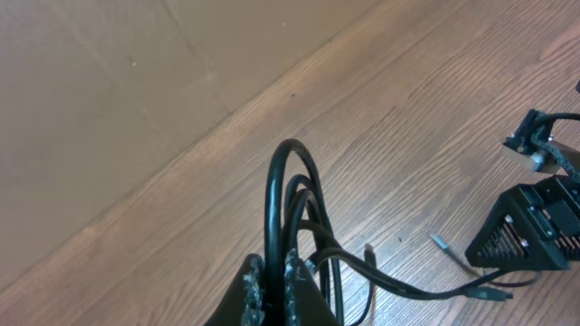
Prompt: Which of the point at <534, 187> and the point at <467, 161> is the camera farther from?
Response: point at <467, 161>

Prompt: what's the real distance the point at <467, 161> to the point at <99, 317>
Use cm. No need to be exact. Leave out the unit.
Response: 67

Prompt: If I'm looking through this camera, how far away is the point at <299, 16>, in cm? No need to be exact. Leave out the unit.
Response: 69

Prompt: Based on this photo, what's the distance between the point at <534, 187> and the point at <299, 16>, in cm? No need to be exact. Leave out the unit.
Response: 56

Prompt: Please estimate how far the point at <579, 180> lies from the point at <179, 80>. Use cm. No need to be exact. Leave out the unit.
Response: 58

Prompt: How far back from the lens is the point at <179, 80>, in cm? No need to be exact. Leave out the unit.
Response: 60

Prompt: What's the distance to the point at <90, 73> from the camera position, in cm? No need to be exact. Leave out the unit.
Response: 50

